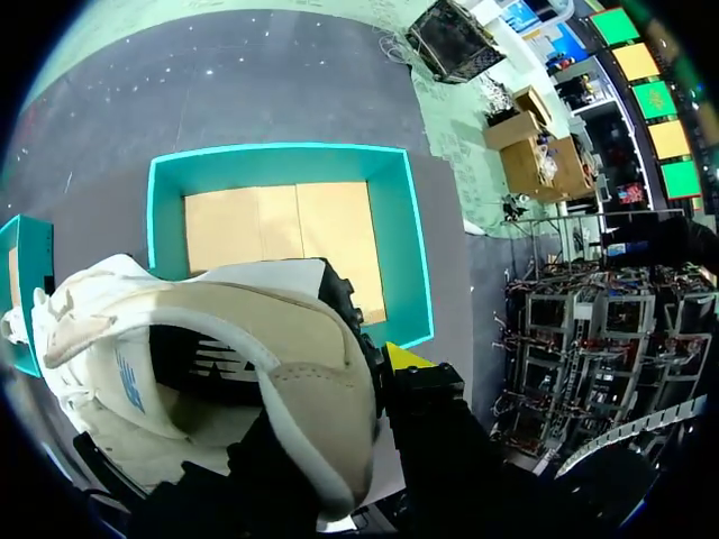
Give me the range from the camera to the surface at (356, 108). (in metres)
1.366
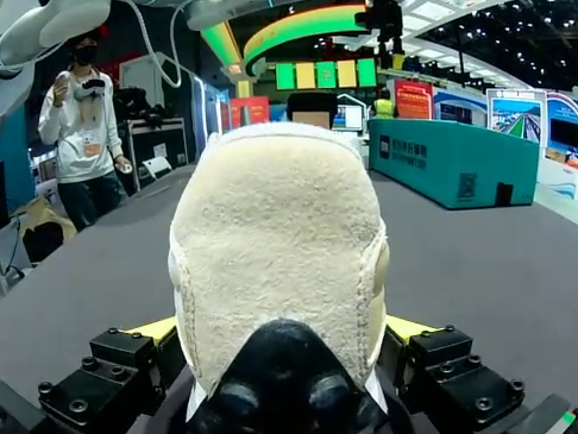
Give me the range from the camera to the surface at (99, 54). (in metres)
3.240
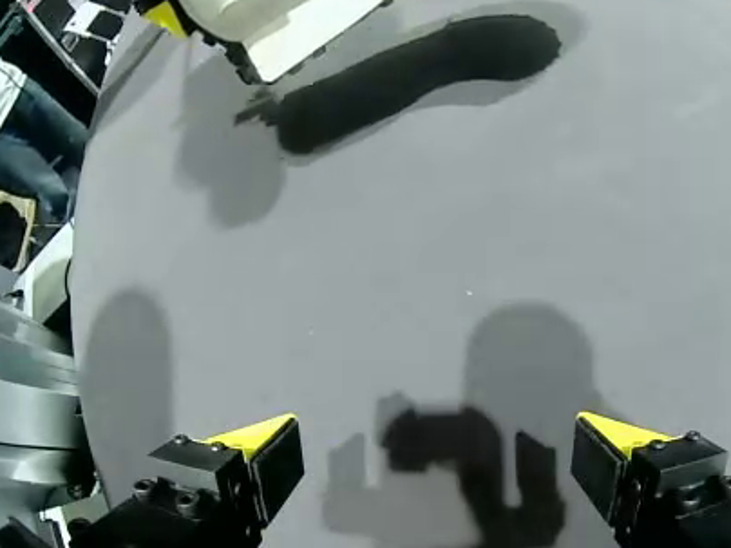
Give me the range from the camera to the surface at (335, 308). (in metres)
0.237
